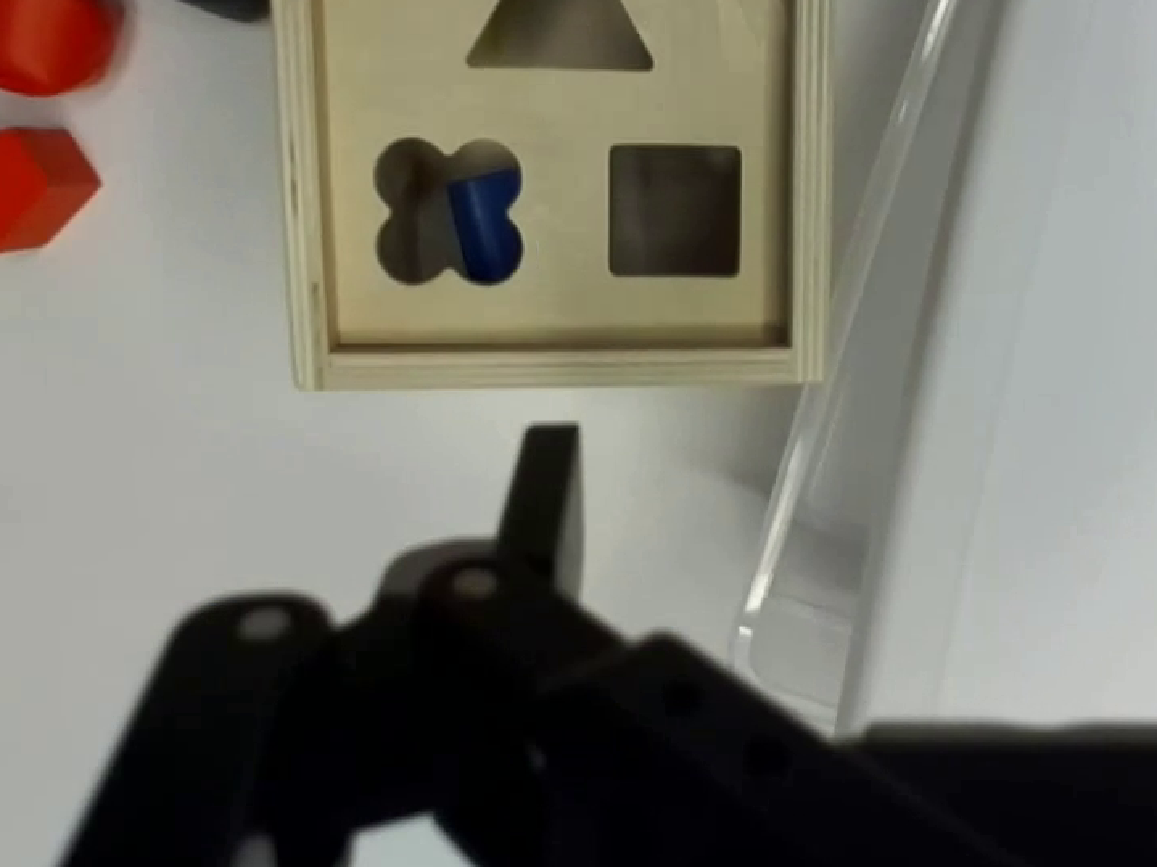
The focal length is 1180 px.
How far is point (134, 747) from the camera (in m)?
0.09
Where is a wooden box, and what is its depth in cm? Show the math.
Location: (564, 108)
Opposite edges: (280, 108), (832, 104)
Size in the image = sqrt((832 - 280)^2 + (108 - 104)^2) = 552 px
Physical size ≈ 14.2 cm
Distance = focal length * physical size / size in the image = 1180 * 14.2 / 552 = 30.4 cm
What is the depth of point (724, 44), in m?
0.31
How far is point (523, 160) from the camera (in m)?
0.31
